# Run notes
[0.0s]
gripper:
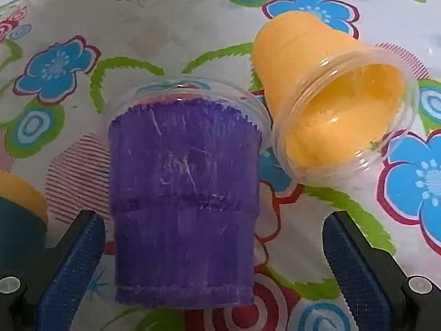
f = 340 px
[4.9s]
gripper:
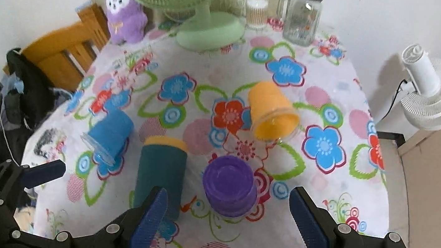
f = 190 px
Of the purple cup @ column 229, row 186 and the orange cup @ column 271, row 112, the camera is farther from the orange cup.
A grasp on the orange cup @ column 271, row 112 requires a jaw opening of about 6 cm.
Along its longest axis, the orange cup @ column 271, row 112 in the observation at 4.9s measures 9 cm.
